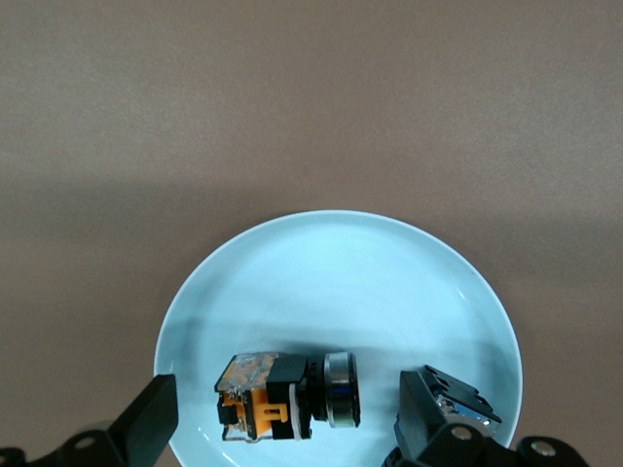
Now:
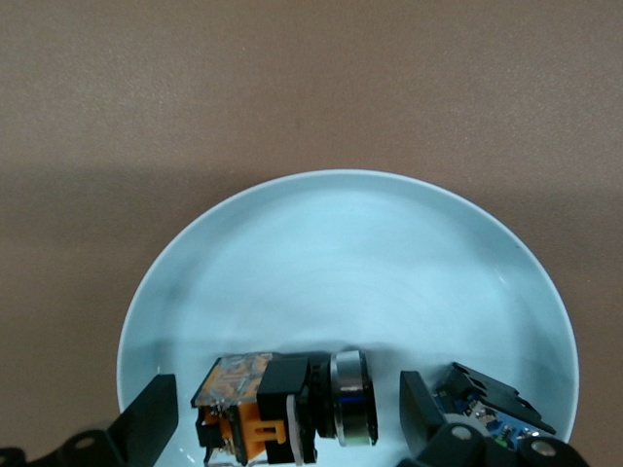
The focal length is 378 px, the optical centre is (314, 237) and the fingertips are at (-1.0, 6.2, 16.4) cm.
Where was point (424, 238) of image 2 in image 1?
[403, 264]
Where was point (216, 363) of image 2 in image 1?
[232, 359]
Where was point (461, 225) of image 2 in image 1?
[432, 255]
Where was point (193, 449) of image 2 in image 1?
[209, 428]
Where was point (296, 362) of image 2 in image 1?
[297, 360]
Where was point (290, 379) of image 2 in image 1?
[292, 372]
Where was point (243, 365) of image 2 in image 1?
[255, 361]
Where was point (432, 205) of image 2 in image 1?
[409, 239]
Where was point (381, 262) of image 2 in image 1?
[368, 281]
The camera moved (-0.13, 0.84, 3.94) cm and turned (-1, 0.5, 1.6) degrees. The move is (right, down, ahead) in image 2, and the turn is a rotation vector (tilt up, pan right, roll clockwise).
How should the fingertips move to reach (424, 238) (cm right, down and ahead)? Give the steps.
Same point in image 1: (403, 264)
Lens distortion: small
Without the rotation = (403, 264) rotated by (1, -0.5, -1.6) degrees = (400, 255)
Parallax in x = 400 - 424 = -24 px
Pixels from centre = 400 - 314 = 86 px
Depth = (focal length * move right - pixels from centre * move ahead) / parallax = (378 * (-0.13) - 86 * 3.94) / (-24) = (-49.14 - 338.84) / (-24) = -387.98 / (-24) = 16.2 cm
Right of the camera = (x - centre x) * depth / focal length = (424 - 314) * 16.2 / 378 = 4.7 cm
Down from the camera = (y - centre y) * depth / focal length = (238 - 237) * 16.2 / 378 = 0.0 cm
From the fingertips = (right, down, depth) - fingertips = (4.7, 0.0, 16.2) - (-1.0, 6.2, 16.4) = (5.7, -6.2, -0.2) cm
Is that point where the fingertips would close? no
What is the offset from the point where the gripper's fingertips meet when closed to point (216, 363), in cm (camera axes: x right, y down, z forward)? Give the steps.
Same point in image 1: (232, 359)
Lens distortion: small
Without the rotation = (232, 359) rotated by (1, -0.5, -1.6) degrees = (232, 354)
Parallax in x = 232 - 216 = 16 px
Pixels from centre = 232 - 314 = -82 px
Depth = (focal length * move right - pixels from centre * move ahead) / parallax = (378 * (-0.13) - (-82) * 3.94) / 16 = (-49.14 - (-323.08)) / 16 = 273.94 / 16 = 17.1 cm
Right of the camera = (x - centre x) * depth / focal length = (216 - 314) * 17.1 / 378 = -4.4 cm
Down from the camera = (y - centre y) * depth / focal length = (363 - 237) * 17.1 / 378 = 5.7 cm
From the fingertips = (right, down, depth) - fingertips = (-4.4, 5.7, 17.1) - (-1.0, 6.2, 16.4) = (-3.4, -0.5, 0.7) cm
Is that point where the fingertips would close? maybe
